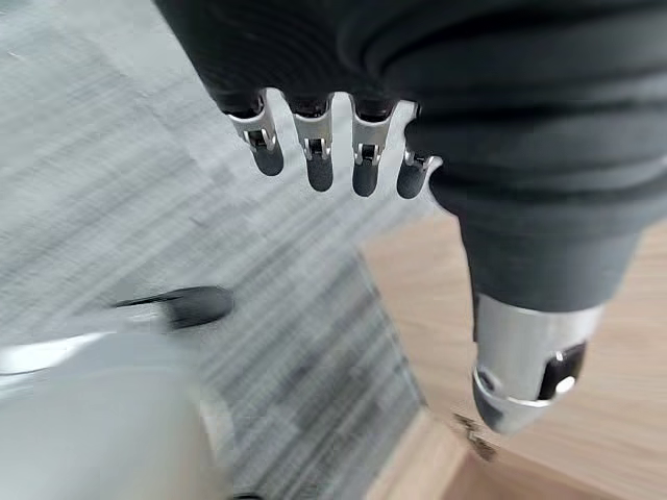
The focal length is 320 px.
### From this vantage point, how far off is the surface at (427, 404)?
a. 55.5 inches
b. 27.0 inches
b

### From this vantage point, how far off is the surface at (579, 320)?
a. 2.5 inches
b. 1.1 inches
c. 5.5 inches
a

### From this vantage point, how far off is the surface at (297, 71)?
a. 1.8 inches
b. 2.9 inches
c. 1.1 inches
b

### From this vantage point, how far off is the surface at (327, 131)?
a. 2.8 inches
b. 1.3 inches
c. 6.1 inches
c

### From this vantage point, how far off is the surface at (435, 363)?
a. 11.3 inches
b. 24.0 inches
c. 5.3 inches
b

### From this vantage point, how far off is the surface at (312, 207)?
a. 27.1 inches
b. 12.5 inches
a

